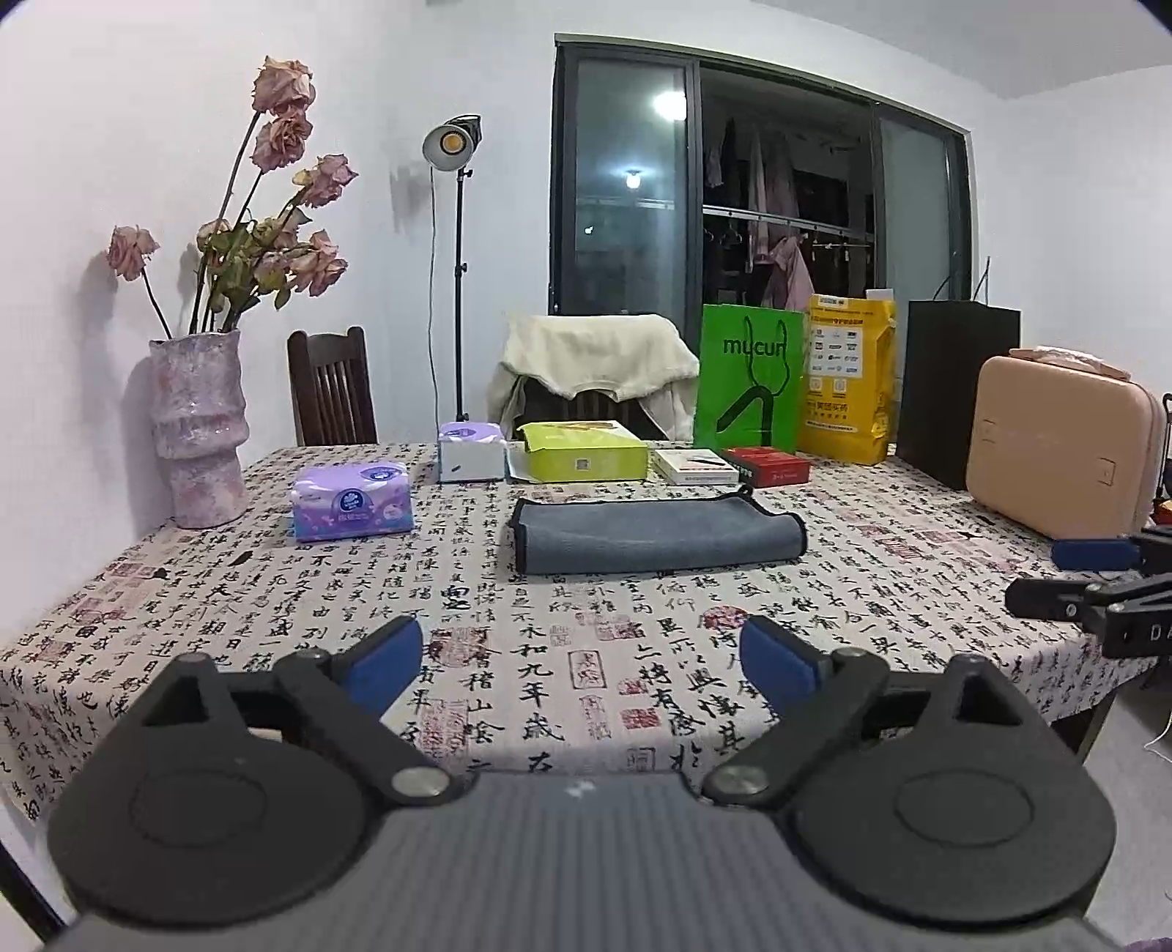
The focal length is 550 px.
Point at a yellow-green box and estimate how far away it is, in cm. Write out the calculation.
Location: (579, 451)
Edge pixels: (526, 452), (647, 450)
Apparent size = sqrt((647 - 526)**2 + (452 - 450)**2) = 121 px
Physical size ~ 17.4 cm
Depth = focal length * physical size / apparent size = 550 * 17.4 / 121 = 79.1 cm
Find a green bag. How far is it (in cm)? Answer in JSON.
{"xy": [751, 398], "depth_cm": 90.4}
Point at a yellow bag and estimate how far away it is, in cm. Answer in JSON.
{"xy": [852, 332], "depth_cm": 86.2}
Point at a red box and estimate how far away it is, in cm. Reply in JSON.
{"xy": [767, 467], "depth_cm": 76.5}
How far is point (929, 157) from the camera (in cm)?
215.6
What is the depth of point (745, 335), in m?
0.87
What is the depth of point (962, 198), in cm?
219.4
